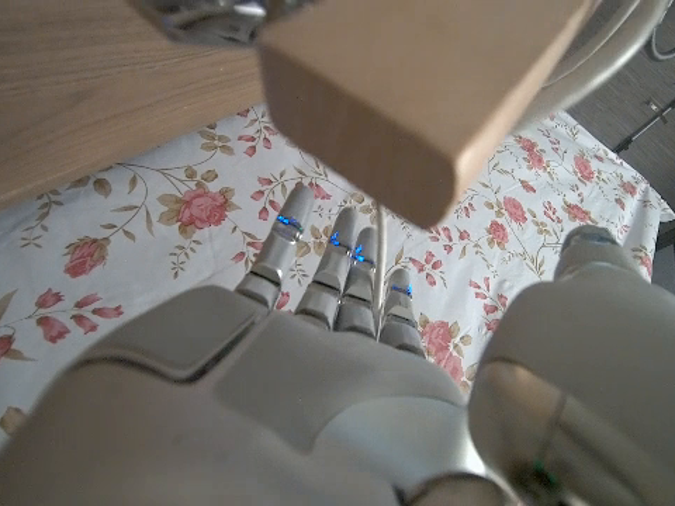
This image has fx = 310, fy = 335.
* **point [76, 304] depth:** 34.8 cm
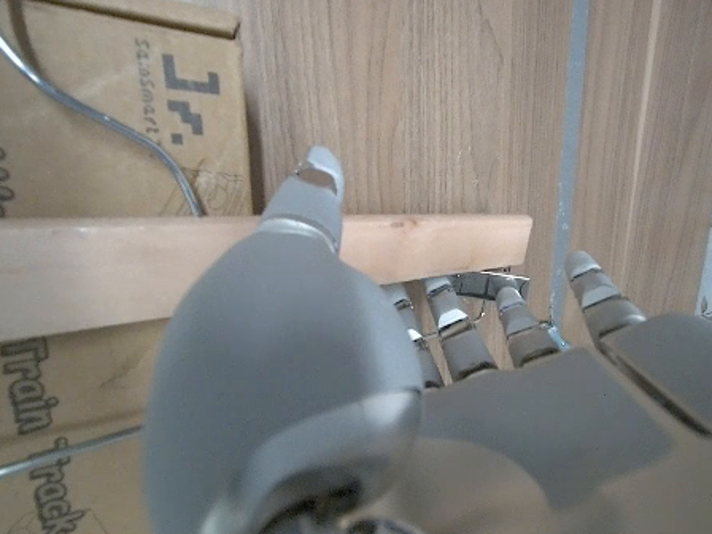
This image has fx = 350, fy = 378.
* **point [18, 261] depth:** 9.9 cm
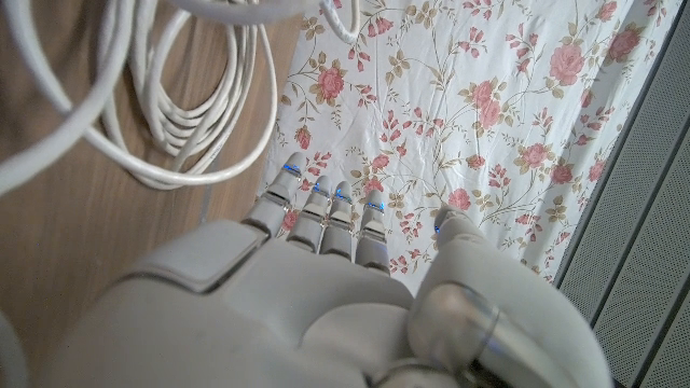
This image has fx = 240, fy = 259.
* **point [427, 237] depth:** 63.8 cm
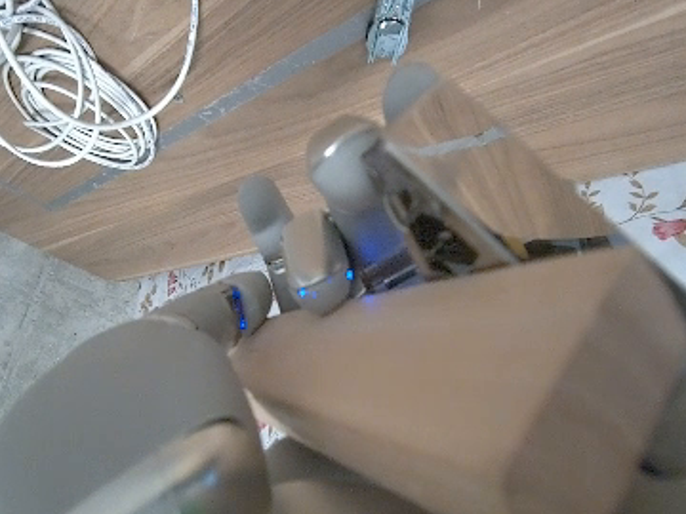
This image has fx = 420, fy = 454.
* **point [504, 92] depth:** 39.8 cm
